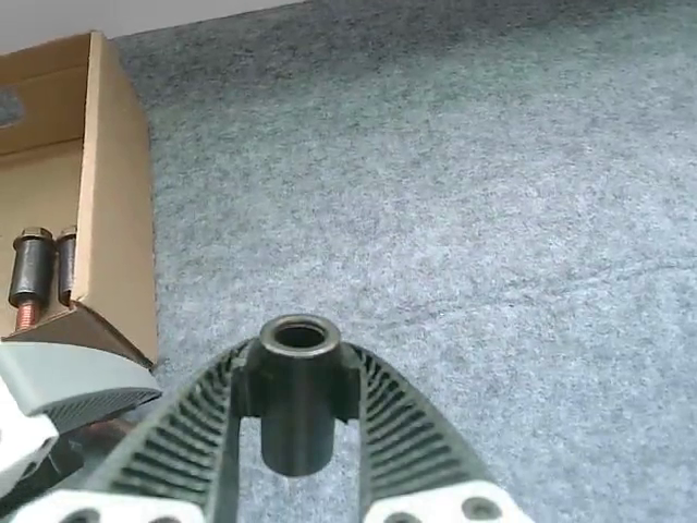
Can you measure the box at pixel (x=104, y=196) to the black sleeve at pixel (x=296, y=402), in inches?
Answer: roughly 6.2 inches
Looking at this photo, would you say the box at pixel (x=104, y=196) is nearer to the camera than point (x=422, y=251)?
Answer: yes
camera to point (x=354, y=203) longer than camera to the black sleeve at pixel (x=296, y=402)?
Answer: yes
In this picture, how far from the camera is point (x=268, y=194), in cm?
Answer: Somewhere near 28.8 centimetres.
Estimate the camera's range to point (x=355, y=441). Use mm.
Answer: Depth: 205 millimetres.
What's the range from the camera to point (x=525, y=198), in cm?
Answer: Point (x=525, y=198) sits about 26.8 centimetres away.
